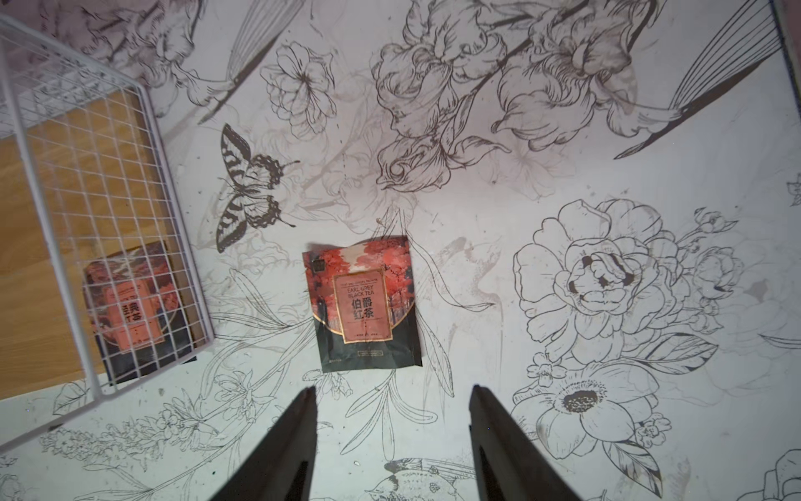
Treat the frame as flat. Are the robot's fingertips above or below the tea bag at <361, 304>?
Below
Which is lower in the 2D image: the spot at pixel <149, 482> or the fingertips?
The spot at pixel <149, 482>
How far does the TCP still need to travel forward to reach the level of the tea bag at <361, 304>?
4 inches
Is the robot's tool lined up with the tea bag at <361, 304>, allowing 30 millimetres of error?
No
